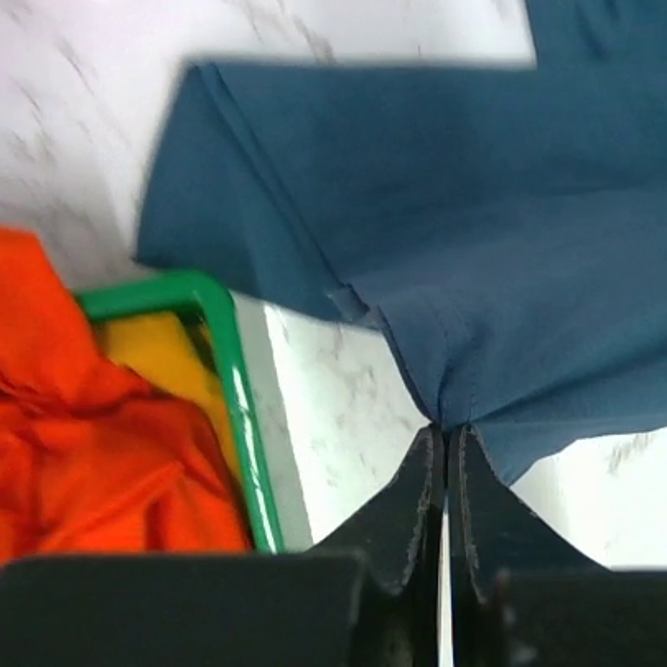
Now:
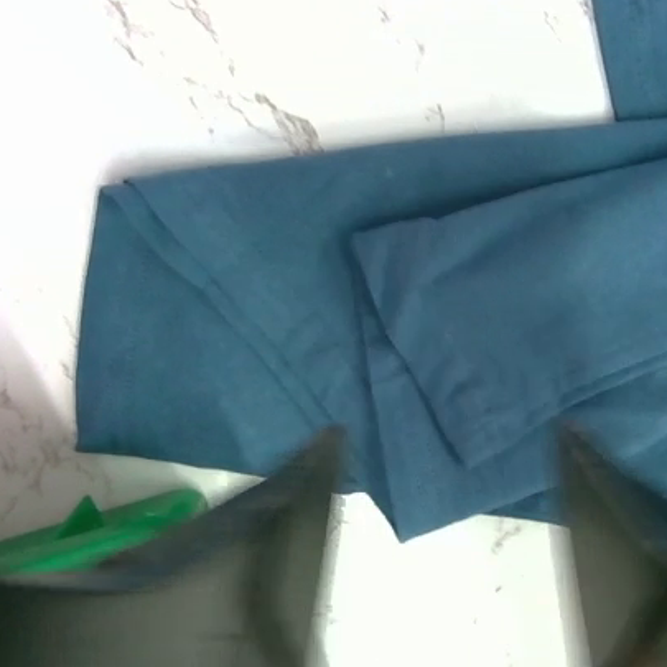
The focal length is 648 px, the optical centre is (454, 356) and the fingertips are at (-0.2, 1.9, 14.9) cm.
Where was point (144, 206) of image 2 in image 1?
[217, 76]
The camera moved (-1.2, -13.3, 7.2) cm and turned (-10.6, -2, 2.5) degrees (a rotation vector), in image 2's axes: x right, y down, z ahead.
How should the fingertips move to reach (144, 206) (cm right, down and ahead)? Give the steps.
Match in image 1: (217, 76)
Lens distortion: small
With the camera's turn undone = (217, 76) rotated by (10.6, 2, -2.5) degrees = (204, -64)
Disparity in y = -64 - 206 = -270 px
Pixels from centre = -64 - 356 = -420 px
Depth = (focal length × move down - pixels from centre × move ahead) / disparity = (648 × (-13.3) - (-420) × 7.2) / (-270) = (-8618.4 - (-3024)) / (-270) = -5594.4 / (-270) = 20.7 cm
Right of the camera = (x - centre x) × depth / focal length = (144 - 454) × 20.7 / 648 = -9.9 cm
Down from the camera = (y - centre y) × depth / focal length = (206 - 356) × 20.7 / 648 = -4.8 cm
From the fingertips = (right, down, depth) - fingertips = (-9.9, -4.8, 20.7) - (-0.2, 1.9, 14.9) = (-9.7, -6.7, 5.8) cm
Would closing now pinch that exact spot? no
